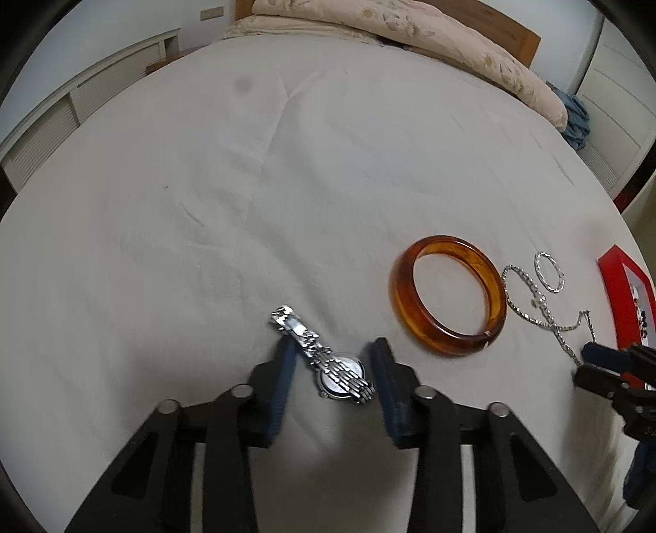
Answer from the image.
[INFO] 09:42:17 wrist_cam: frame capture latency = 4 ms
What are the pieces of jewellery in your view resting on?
They are resting on a bed covered with a white sheet.

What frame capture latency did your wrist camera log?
The logged frame capture latency was 4 ms.

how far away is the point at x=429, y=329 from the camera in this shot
117 millimetres

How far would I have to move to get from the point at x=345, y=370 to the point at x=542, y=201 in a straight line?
309 millimetres

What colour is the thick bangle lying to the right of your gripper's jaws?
The thick bangle is a translucent amber brown.

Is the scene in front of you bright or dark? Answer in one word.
Bright

